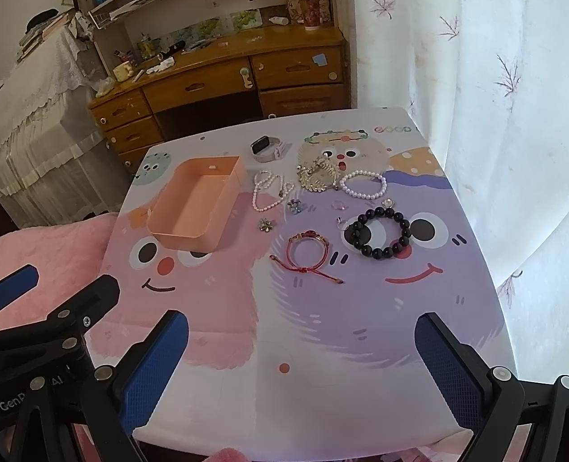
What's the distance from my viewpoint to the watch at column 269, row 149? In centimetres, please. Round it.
56

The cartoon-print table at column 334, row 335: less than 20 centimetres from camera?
Nope.

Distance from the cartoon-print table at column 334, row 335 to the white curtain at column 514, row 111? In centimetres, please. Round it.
35

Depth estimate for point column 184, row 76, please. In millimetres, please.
942

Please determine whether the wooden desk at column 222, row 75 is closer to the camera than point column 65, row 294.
Nope.

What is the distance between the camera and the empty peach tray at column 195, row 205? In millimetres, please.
499

